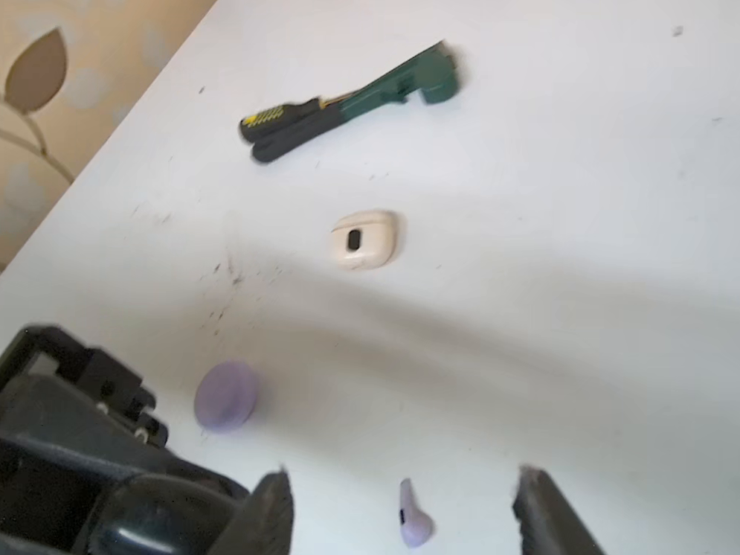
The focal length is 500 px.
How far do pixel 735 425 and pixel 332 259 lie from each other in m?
0.290

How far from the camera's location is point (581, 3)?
441 millimetres

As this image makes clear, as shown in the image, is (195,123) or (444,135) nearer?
(444,135)

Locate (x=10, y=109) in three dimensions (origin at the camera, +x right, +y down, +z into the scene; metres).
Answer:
(-0.448, -0.200, 0.639)

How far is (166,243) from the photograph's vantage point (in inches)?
20.62

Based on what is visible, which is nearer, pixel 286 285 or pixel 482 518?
pixel 482 518

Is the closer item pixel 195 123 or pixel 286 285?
pixel 286 285

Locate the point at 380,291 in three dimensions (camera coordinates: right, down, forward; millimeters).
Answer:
(10, 8, 392)

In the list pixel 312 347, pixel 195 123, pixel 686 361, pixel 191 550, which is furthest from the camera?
pixel 195 123

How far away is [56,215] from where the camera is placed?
63.3 centimetres

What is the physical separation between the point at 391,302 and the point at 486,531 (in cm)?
15.3

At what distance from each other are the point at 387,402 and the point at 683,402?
17.8 centimetres

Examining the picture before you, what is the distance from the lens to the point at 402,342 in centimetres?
36.5

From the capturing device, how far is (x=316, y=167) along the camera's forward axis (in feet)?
1.592

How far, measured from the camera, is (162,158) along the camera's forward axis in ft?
1.959

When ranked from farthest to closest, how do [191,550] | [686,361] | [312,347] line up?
[312,347] → [686,361] → [191,550]

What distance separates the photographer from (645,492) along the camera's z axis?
0.884 ft

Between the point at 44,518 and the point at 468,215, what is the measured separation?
301 millimetres

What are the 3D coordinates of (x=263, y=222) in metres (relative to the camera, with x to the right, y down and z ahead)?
(-0.098, -0.051, 0.479)

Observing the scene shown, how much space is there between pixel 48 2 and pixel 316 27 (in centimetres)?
34.9

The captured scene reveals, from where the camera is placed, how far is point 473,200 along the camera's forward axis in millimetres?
393

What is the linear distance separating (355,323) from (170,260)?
8.91 inches

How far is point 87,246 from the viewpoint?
0.577 metres
